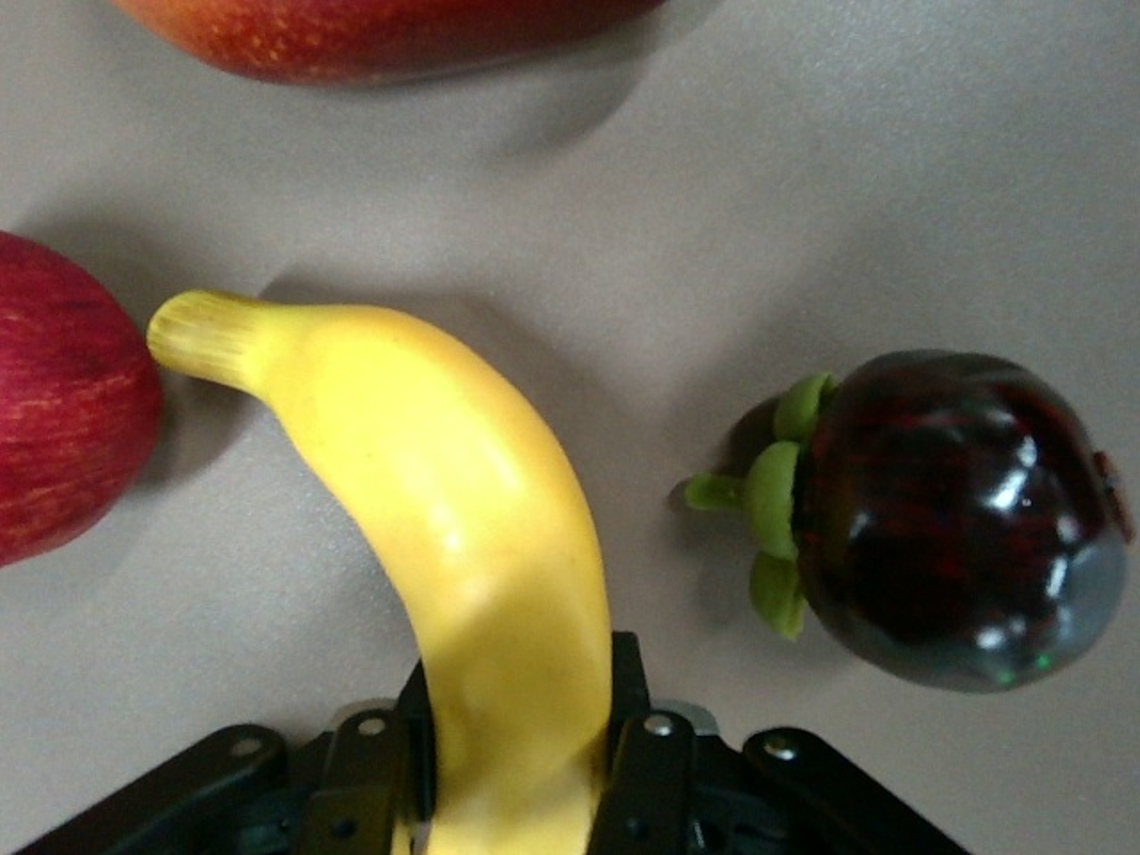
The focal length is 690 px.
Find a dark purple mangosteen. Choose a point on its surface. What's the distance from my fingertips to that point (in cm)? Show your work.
Where the fingertips would meet: pixel (532, 696), depth: about 16.4 cm
Dark purple mangosteen: pixel (953, 517), depth: about 10.8 cm
Ahead = object depth - fingertip depth = 10.8 - 16.4 = -5.6 cm
Right of the fingertips: about 7.0 cm
Down from the fingertips: about -4.9 cm
Straight-line distance = sqrt(ahead^2 + right^2 + down^2) = sqrt((-5.6)^2 + 7.0^2 + (-4.9)^2) = 10.2 cm
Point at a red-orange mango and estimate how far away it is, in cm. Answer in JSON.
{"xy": [358, 27], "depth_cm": 11.2}
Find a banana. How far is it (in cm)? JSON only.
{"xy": [464, 517], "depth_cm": 10.8}
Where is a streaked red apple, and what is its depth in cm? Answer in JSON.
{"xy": [52, 419], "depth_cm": 12.0}
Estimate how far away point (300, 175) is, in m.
0.155
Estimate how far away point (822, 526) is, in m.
0.119
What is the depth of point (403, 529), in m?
0.110
